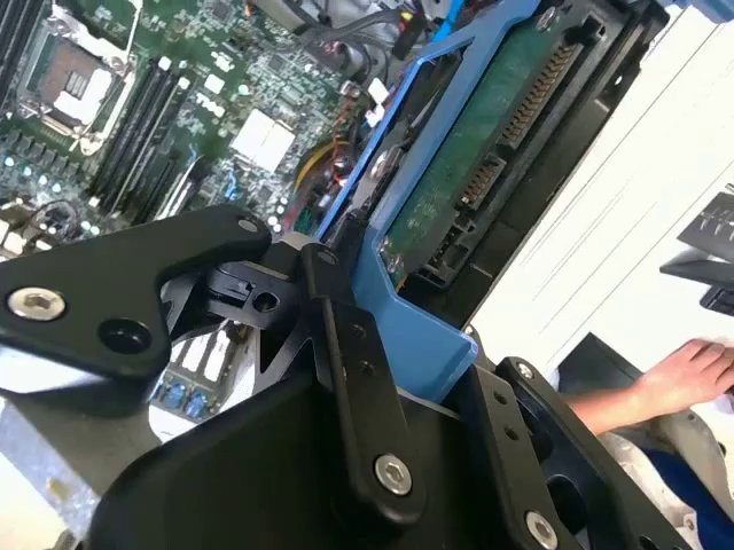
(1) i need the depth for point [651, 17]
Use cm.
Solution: 10.3 cm
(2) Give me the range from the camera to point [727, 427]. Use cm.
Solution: 92.9 cm
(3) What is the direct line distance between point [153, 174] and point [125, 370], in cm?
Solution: 42.5 cm
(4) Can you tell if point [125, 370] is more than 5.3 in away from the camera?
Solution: No
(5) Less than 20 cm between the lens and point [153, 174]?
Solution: No
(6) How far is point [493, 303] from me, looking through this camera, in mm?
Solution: 571 mm
